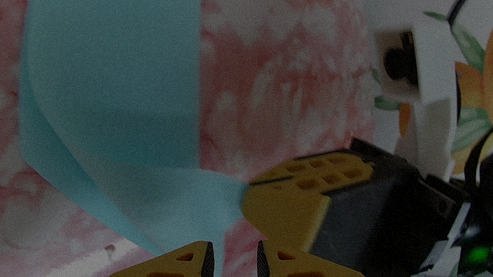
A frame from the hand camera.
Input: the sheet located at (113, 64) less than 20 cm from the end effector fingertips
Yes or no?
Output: yes
